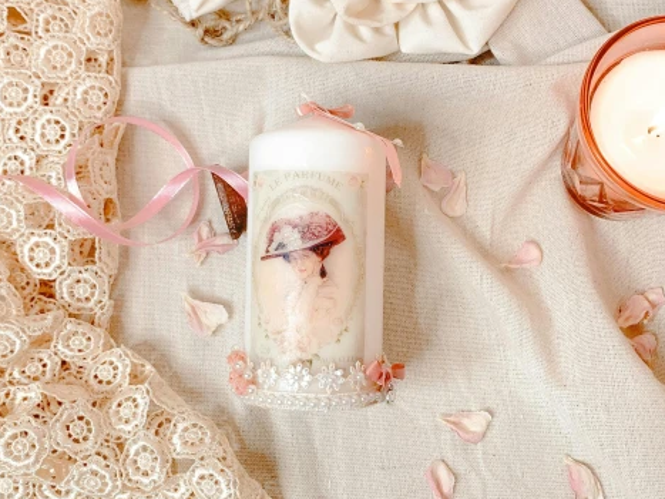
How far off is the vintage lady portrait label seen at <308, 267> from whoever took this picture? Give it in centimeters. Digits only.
44.9
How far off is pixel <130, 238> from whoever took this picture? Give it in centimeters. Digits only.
51.9
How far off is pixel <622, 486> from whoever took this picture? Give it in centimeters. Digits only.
49.8
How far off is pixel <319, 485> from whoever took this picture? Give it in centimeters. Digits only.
50.7
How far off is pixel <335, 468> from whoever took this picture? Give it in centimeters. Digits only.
50.8
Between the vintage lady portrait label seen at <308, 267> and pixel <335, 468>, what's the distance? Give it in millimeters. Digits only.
105
